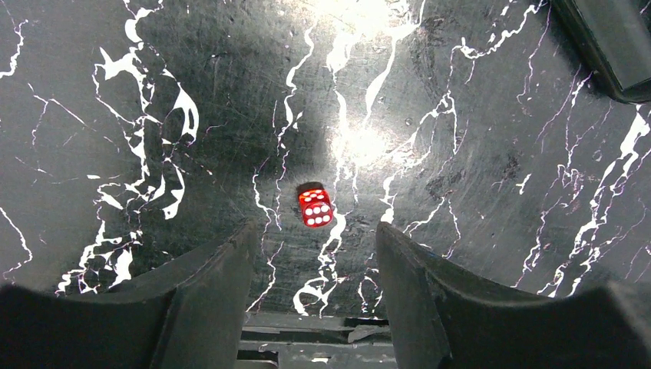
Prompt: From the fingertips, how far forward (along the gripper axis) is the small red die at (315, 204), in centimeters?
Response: The small red die at (315, 204): 3.5cm.

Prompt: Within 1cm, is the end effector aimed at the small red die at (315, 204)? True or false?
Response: False

